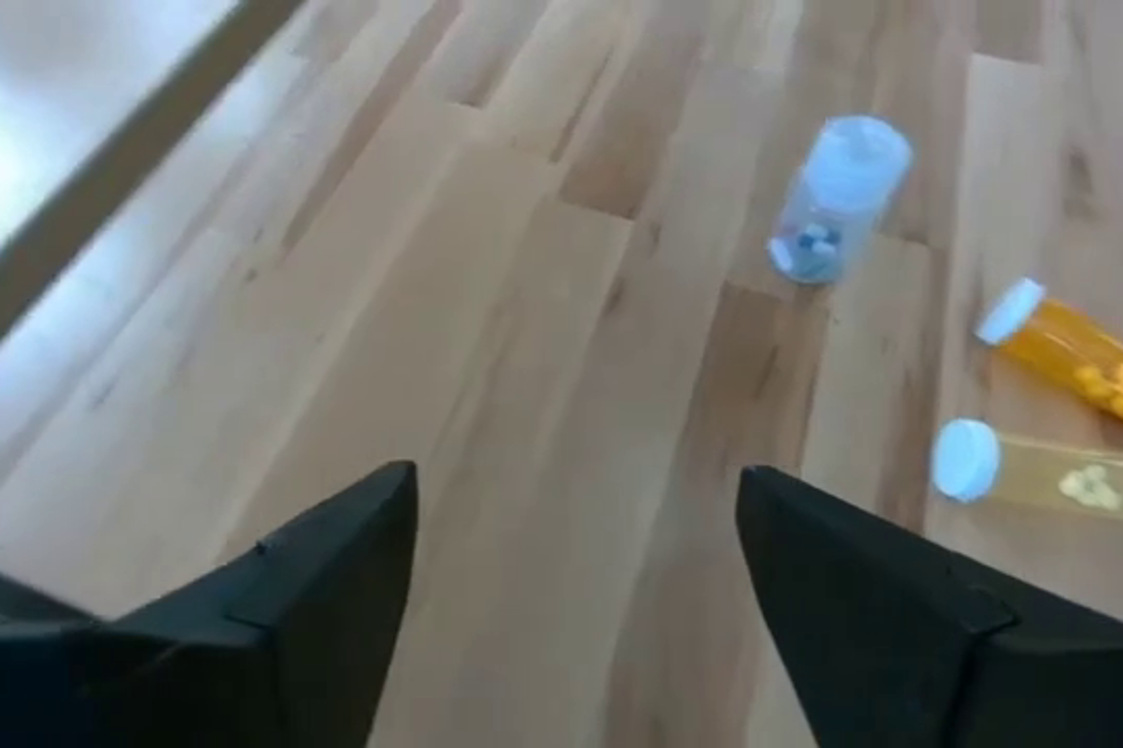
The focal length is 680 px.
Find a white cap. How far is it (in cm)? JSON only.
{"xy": [968, 449], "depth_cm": 22.4}
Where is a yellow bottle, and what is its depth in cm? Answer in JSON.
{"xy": [1032, 325], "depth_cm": 24.6}
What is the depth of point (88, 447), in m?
0.249
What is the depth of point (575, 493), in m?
0.240
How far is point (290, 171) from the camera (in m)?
0.313
